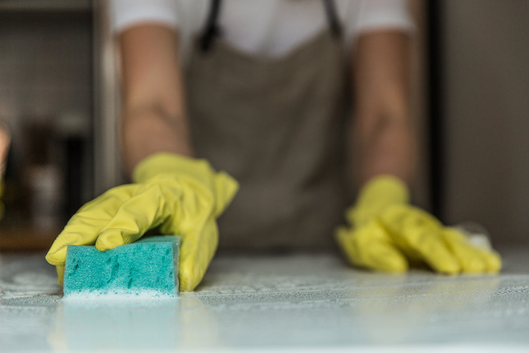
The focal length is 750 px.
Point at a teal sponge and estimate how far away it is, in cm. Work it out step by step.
Location: (124, 269)
Endpoints: (65, 274), (177, 263)
Apparent span = sqrt((177 - 65)^2 + (274 - 263)^2) = 113 px
True span: about 8.7 cm
Depth = focal length * true span / apparent span = 750 * 8.7 / 113 = 57.7 cm
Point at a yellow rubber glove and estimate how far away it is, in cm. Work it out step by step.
Location: (157, 208)
Endpoints: (54, 242), (235, 192)
Apparent span = sqrt((235 - 54)^2 + (242 - 192)^2) = 188 px
True span: about 16.6 cm
Depth = focal length * true span / apparent span = 750 * 16.6 / 188 = 66.2 cm
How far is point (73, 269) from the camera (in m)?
0.58
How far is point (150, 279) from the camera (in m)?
0.58
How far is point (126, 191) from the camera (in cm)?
68.8
